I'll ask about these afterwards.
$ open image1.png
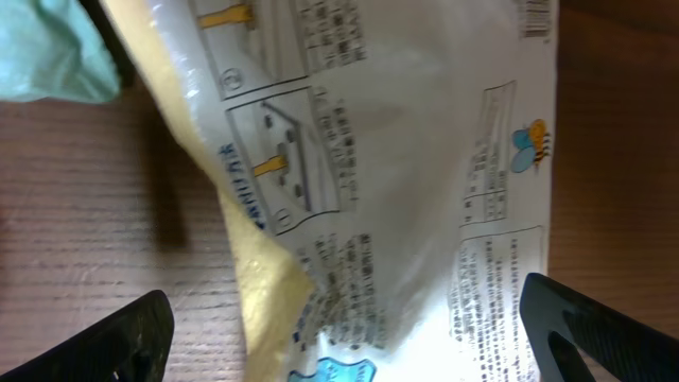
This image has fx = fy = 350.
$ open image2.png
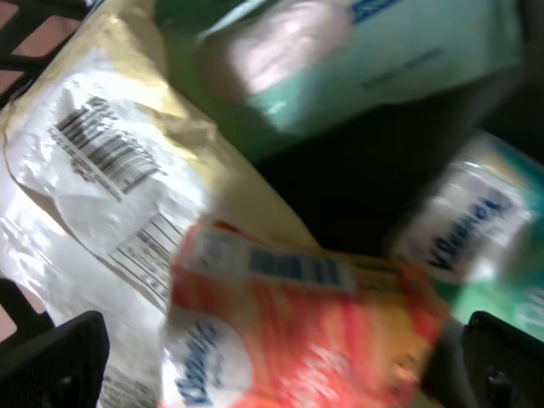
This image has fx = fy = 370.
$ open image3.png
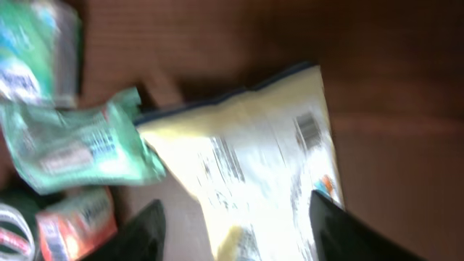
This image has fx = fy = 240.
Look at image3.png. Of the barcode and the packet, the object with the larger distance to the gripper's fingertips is the packet.
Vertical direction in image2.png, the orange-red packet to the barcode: up.
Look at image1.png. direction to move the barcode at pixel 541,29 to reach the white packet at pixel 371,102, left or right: left
